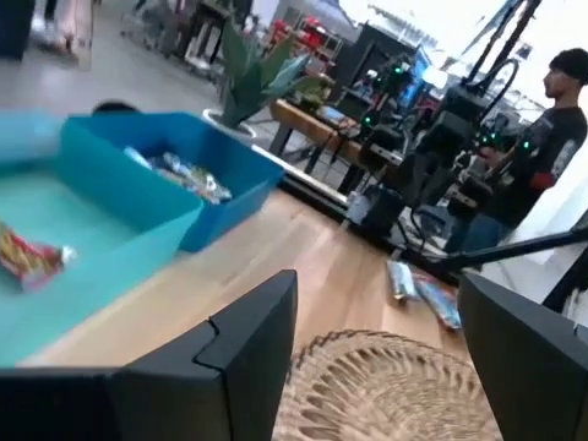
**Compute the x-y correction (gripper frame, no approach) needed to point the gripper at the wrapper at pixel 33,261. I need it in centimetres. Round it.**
left: 24 centimetres / down: 7 centimetres

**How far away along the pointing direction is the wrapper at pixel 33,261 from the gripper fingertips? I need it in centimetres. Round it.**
16 centimetres

